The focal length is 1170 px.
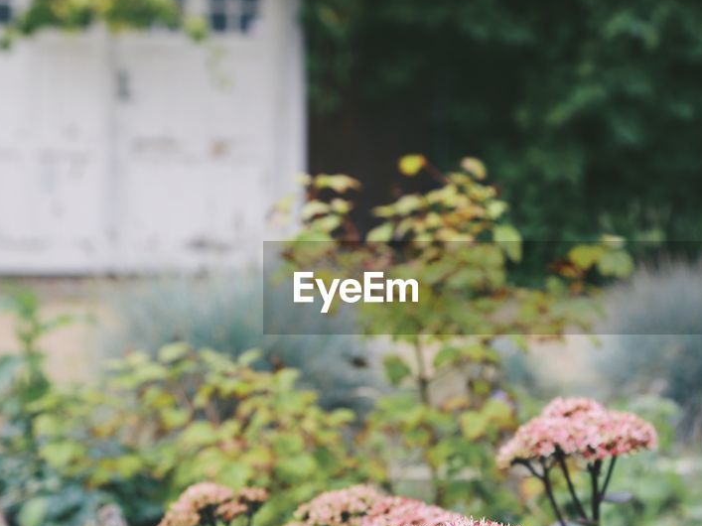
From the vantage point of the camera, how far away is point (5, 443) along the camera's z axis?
2.66 metres

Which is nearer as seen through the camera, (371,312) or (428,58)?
(371,312)

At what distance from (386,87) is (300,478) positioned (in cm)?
637

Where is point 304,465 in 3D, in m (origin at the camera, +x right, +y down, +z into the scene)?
(-0.08, 0.33, 1.90)

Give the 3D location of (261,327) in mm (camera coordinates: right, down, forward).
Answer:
(-246, 178, 3281)

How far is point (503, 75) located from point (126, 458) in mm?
6418

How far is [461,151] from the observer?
824 centimetres

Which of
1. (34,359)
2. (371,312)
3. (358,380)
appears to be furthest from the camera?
(358,380)

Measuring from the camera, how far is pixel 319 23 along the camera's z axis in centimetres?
798

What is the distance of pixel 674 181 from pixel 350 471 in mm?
6528

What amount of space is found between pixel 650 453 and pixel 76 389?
1.21m

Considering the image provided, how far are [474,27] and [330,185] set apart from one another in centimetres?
593

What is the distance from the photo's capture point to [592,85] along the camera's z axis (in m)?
7.67

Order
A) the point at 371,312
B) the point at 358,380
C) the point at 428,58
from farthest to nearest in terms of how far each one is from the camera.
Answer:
the point at 428,58, the point at 358,380, the point at 371,312

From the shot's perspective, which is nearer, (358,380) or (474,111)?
(358,380)

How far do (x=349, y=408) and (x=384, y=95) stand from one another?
529 centimetres

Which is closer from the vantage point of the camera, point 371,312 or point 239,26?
point 371,312

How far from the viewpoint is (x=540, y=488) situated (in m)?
1.76

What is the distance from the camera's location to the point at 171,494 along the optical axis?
2.22 meters

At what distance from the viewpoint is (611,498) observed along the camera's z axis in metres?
1.19

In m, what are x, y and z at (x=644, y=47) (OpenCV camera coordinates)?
(1.98, -1.46, 7.78)

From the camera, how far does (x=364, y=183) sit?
27.1 ft

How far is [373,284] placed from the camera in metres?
2.04
